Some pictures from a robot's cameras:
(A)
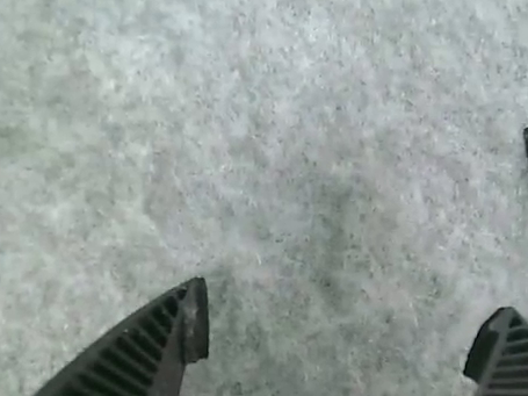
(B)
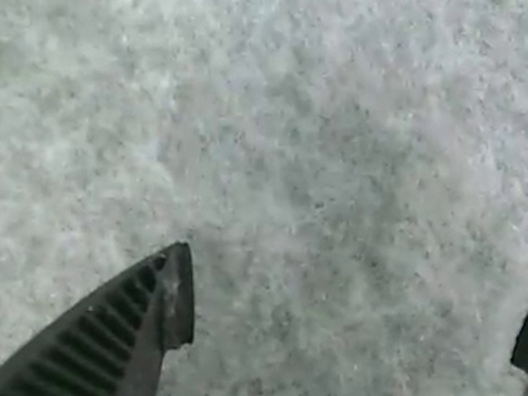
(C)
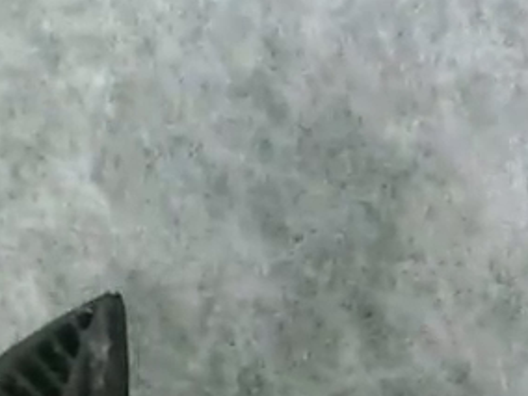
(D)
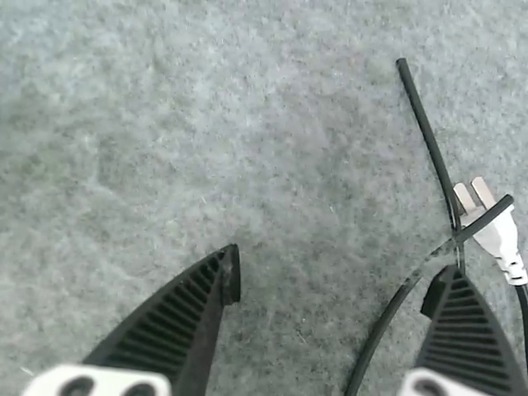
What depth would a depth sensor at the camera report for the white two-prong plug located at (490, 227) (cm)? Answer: It's about 17.5 centimeters away.
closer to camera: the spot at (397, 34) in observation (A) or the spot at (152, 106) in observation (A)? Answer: The spot at (152, 106) in observation (A), by the look of it.
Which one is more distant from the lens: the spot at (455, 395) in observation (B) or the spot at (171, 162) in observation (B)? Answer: Probably the spot at (455, 395) in observation (B).
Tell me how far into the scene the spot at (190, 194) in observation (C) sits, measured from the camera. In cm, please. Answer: Close to 14.7 centimeters.
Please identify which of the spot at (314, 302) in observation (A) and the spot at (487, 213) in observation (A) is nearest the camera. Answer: The spot at (314, 302) in observation (A) is nearer the lens.
